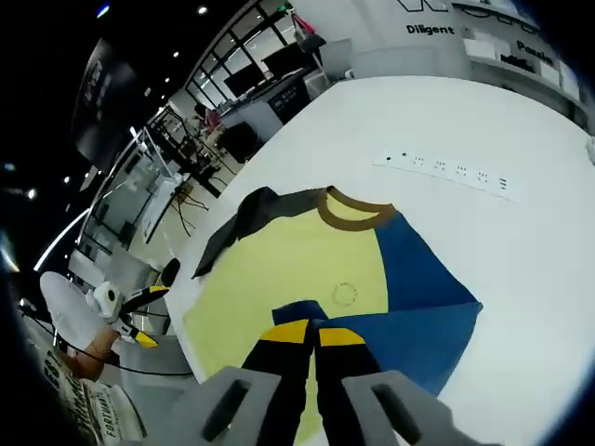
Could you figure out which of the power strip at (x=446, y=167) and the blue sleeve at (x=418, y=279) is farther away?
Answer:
power strip
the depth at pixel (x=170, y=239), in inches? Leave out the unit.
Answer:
105.4
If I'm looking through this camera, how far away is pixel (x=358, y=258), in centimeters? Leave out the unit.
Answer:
26.3
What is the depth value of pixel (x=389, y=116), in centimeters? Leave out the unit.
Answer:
42.2
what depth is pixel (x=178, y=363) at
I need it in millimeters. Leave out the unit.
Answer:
286
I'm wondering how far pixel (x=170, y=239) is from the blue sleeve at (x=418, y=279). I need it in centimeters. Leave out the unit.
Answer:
346.6
